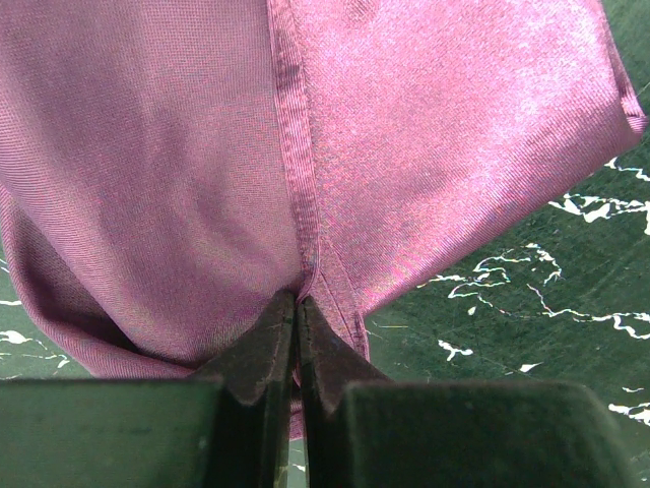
Prompt: For this image, determine the depth of the point at (606, 232).
Response: From where the picture was taken, the point at (606, 232) is about 0.150 m away.

Prompt: For this image, determine the depth of the point at (289, 465).
Response: From where the picture was taken, the point at (289, 465) is about 0.204 m away.

Prompt: For this image, determine the depth of the point at (84, 71).
Response: From where the picture was taken, the point at (84, 71) is about 0.101 m away.

